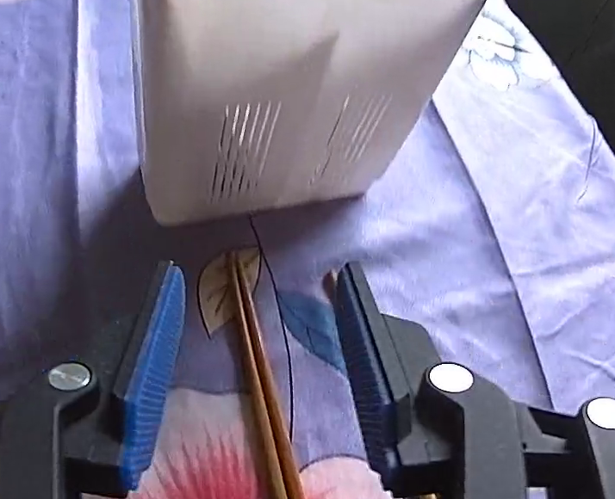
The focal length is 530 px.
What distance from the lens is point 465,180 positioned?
0.34m

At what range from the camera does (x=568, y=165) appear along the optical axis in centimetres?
37.5

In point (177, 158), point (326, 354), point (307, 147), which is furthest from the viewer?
point (326, 354)

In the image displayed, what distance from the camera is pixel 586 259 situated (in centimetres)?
33.6

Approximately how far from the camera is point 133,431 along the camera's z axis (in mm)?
77

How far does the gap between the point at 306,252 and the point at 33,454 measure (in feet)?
0.76

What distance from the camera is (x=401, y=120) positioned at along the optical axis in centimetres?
24.9

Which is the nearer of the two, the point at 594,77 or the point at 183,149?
the point at 183,149

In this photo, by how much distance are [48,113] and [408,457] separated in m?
0.30

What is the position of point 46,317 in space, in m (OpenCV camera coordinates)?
(-0.125, 0.038, 0.237)

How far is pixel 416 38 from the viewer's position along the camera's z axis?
194 mm

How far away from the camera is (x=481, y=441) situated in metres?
0.07

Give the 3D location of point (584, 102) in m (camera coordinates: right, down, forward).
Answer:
(0.477, -0.226, 0.790)

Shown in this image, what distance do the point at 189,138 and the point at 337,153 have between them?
3.11 inches

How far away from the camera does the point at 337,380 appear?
0.26 metres

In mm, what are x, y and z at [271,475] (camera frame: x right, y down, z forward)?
(-14, 105, 228)

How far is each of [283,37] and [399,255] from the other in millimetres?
164

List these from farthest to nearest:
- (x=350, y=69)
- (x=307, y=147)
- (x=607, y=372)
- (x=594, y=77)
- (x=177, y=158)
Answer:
(x=594, y=77), (x=607, y=372), (x=307, y=147), (x=177, y=158), (x=350, y=69)

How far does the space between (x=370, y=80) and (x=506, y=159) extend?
19.1 centimetres

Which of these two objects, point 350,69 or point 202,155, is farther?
point 202,155

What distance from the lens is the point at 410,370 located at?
92 mm

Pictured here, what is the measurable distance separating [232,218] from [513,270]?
0.18 meters

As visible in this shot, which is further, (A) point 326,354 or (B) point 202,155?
(A) point 326,354
